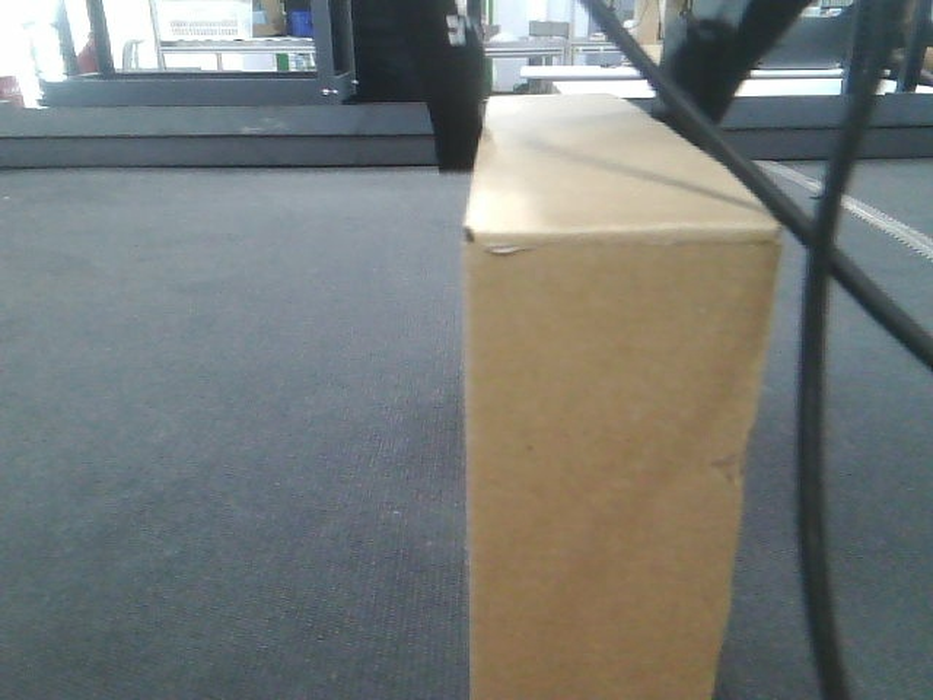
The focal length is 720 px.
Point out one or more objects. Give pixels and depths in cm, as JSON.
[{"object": "dark conveyor frame rail", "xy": [347, 133], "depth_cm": 94.9}]
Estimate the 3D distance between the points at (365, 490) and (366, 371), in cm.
12.4
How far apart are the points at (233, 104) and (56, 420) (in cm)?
150.4
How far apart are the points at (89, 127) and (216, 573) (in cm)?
89.7
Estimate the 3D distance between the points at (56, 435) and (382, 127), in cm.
67.4
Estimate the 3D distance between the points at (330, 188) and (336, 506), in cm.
69.1
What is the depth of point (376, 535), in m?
0.28
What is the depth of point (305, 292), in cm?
55.8
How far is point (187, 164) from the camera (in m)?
0.99
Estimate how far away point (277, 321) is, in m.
0.50
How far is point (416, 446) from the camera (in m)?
0.35
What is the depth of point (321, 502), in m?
0.31
